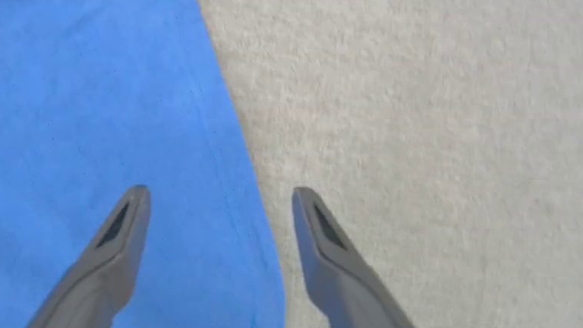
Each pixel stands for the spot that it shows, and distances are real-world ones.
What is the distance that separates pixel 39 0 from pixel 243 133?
0.418 feet

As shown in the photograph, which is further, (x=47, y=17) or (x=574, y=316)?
(x=574, y=316)

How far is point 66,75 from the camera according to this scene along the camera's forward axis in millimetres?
171

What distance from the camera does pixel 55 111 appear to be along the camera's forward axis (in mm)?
167

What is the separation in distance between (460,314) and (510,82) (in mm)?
144

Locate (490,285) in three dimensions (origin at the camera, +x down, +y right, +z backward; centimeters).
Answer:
(6.8, 10.9, -23.5)

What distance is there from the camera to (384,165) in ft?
0.728

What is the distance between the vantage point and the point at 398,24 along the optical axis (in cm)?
23.8

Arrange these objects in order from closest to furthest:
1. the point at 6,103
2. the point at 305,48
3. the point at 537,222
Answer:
1. the point at 6,103
2. the point at 305,48
3. the point at 537,222

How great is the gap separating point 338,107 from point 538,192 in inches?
5.28

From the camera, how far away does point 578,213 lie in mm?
261

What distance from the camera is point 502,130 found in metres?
0.250

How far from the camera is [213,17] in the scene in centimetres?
20.1

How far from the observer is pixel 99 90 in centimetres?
17.5

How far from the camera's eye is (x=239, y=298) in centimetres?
18.5

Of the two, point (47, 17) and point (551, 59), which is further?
point (551, 59)

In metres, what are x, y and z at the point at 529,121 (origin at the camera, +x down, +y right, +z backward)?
(-0.026, 0.144, -0.258)

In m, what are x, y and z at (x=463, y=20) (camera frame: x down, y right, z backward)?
(-0.091, 0.107, -0.255)

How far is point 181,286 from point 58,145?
92mm

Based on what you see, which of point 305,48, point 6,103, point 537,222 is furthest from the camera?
point 537,222

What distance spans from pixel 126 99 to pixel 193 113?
3.5cm

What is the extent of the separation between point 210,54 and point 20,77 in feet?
0.319

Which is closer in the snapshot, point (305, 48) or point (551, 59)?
point (305, 48)
